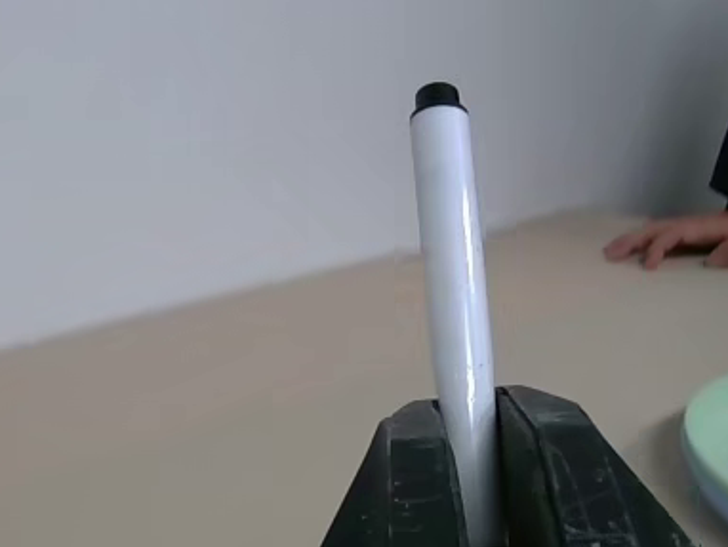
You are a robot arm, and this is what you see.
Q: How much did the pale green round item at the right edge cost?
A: I can't tell its price from the photo.
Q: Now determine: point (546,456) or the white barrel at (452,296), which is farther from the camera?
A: The white barrel at (452,296).
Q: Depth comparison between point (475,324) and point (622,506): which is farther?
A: Point (475,324).
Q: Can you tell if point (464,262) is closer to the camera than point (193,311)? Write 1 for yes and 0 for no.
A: 1
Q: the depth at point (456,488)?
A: 0.070m.
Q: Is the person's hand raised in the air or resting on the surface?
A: Resting on the surface
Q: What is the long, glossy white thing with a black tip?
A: A marker pen
